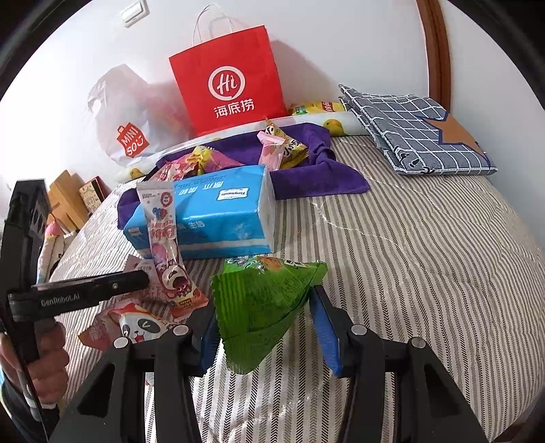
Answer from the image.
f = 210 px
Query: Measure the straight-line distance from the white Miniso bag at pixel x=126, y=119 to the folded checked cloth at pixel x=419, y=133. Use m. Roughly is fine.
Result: 0.64 m.
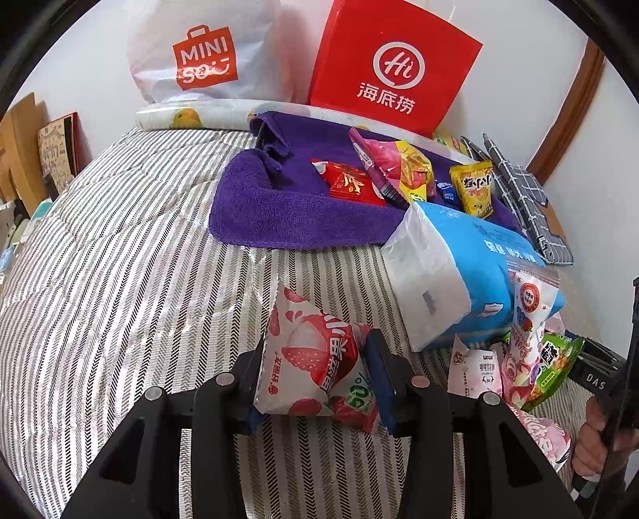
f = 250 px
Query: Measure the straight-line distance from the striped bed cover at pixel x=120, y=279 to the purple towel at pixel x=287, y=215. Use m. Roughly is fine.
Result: 0.12 m.
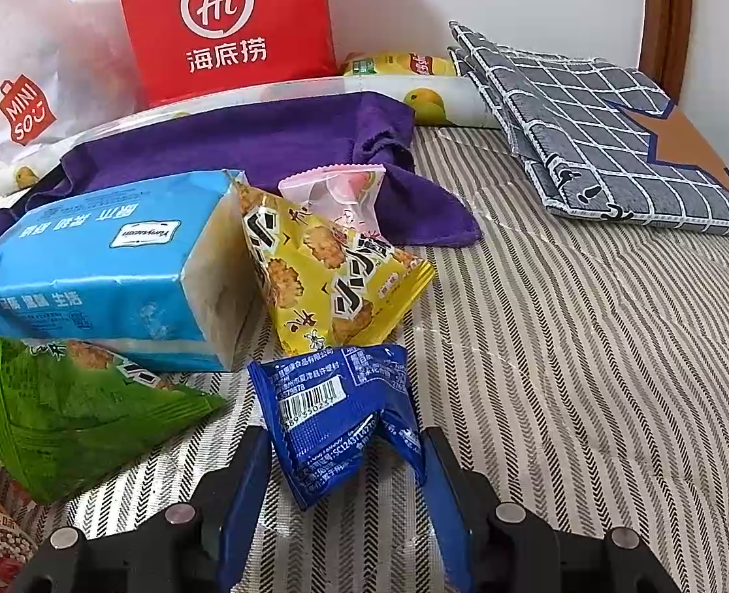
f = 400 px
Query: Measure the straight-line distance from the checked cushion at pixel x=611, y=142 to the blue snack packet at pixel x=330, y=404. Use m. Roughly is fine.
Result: 0.32 m.
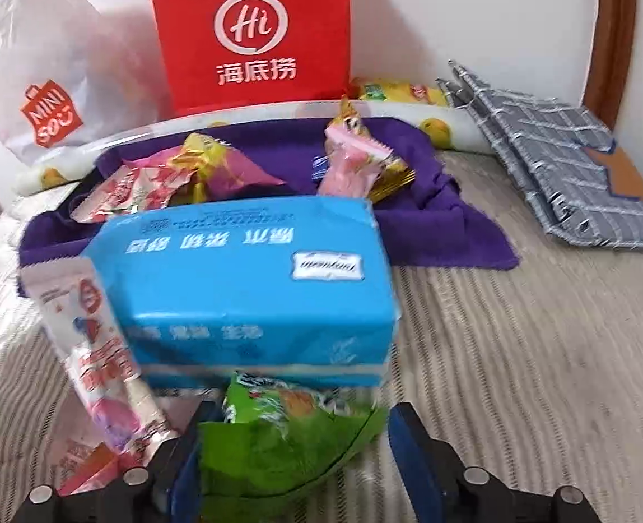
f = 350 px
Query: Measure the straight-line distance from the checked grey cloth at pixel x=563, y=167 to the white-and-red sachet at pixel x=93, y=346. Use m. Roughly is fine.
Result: 0.42 m.
